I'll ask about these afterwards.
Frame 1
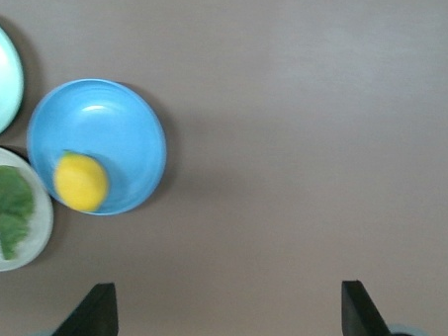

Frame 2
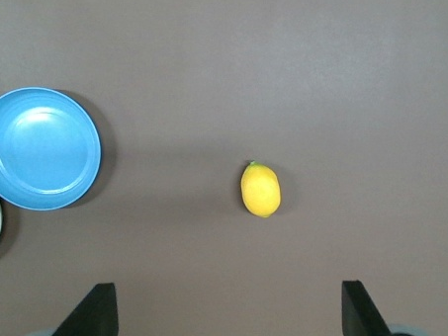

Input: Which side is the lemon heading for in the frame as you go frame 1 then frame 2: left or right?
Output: right
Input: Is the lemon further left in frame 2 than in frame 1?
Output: no
